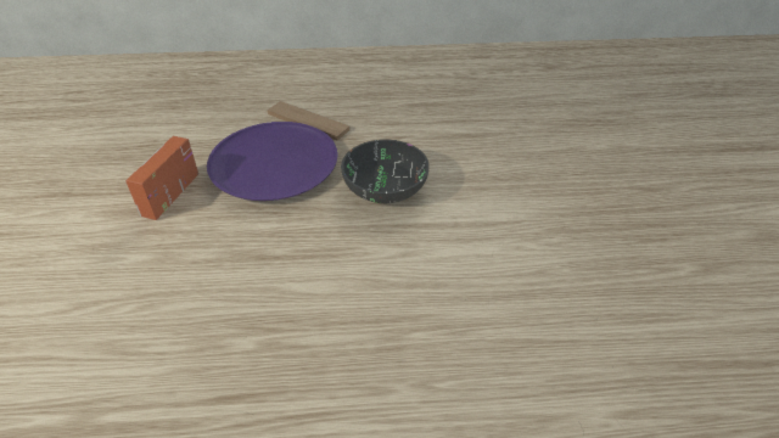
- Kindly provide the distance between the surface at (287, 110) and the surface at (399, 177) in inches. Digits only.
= 7.7
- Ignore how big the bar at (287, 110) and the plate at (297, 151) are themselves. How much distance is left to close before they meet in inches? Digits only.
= 0.2
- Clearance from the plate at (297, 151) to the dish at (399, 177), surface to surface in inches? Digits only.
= 0.6
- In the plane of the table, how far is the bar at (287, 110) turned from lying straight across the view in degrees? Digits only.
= 32
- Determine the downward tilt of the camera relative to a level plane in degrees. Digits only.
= 43
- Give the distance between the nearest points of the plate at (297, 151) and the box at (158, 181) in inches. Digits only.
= 0.4
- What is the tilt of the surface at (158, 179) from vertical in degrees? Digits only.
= 1
